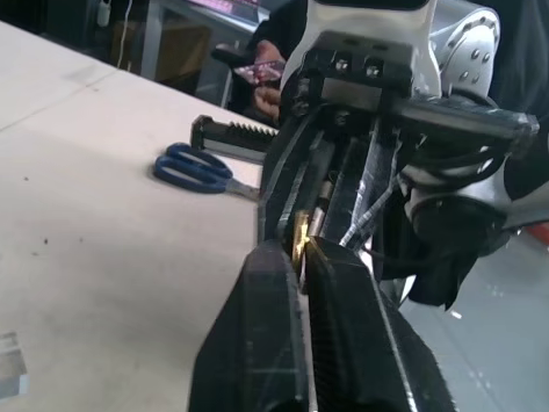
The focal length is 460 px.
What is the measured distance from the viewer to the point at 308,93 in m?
0.148

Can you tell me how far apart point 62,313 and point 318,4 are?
0.771 ft

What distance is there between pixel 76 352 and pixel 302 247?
0.711 feet

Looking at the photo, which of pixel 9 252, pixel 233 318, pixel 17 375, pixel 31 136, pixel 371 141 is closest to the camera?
pixel 233 318

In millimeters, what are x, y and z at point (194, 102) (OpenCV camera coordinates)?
(-116, -149, 664)

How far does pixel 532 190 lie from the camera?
0.316 metres

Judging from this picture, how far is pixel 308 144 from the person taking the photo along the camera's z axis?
0.137 metres

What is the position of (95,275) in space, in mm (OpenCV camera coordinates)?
(-126, 49, 316)

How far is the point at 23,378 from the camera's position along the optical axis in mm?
235

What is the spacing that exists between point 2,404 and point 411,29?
0.253 meters

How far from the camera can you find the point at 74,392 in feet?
0.790

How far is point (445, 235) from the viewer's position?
0.348 meters

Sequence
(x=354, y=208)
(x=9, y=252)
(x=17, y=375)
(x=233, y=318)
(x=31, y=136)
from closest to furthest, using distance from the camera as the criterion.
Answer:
(x=233, y=318)
(x=354, y=208)
(x=17, y=375)
(x=9, y=252)
(x=31, y=136)

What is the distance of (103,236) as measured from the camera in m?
0.355

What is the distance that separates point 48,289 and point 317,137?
0.233 metres

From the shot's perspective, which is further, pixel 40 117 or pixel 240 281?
pixel 40 117

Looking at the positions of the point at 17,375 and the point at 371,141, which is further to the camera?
the point at 17,375

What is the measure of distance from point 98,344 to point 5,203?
154 mm

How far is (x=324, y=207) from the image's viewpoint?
0.378ft

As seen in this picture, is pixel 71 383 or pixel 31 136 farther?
pixel 31 136

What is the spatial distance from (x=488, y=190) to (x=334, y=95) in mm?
214

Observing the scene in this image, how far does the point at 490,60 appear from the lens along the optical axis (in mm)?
247

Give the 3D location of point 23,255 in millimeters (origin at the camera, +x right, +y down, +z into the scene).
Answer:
(-174, 34, 308)
